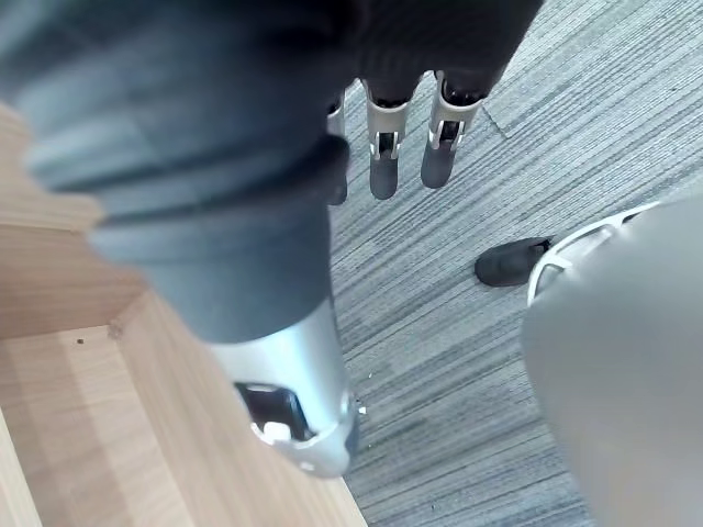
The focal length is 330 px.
What's the z-distance of the carpet located at column 548, row 131 from the camera?
around 520mm
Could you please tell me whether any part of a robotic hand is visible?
Yes, robotic fingers are visible.
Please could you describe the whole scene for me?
A robotic hand with dark grey and silver parts reaches in from the top of the view, with one finger close to the camera and blurry. Below it is a grey striped carpet, with a pale wooden box-like structure at the lower left. On the right is a smooth grey surface with a white curved edge and a dark rounded piece beside it.
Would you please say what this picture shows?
It shows the fingers of a dark grey and silver robotic hand above a striped grey carpet, with a light wooden structure on the left and a smooth grey object on the right.
So how far away from us is the surface at column 365, row 391 in this picture?
around 649mm
